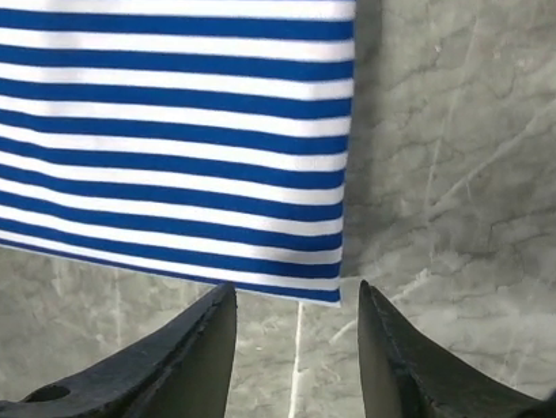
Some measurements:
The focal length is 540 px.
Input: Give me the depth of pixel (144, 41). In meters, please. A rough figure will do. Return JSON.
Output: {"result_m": 0.15}
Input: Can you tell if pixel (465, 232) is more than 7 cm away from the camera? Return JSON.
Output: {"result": true}
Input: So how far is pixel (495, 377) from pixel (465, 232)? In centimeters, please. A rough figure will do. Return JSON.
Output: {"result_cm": 5}
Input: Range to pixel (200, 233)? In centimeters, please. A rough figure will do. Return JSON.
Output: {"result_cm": 17}
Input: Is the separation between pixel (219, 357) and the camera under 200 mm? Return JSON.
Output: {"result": true}
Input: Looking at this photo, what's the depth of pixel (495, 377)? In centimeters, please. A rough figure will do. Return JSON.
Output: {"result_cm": 17}
